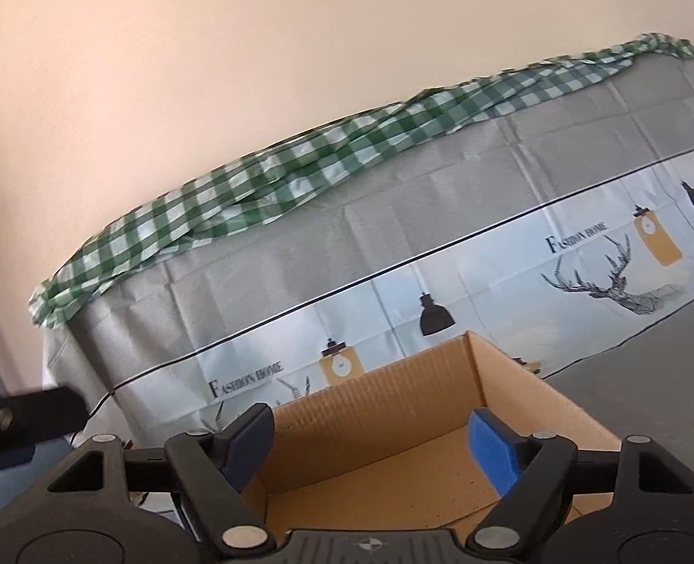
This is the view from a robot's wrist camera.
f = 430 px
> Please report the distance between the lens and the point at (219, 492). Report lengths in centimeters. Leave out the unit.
6.8
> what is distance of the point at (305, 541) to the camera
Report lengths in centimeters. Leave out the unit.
5.4
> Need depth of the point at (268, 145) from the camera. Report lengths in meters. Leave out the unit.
0.824
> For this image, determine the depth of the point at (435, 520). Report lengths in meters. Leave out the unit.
0.316
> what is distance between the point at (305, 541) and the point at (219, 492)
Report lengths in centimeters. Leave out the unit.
2.2
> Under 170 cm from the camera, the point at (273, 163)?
Yes.
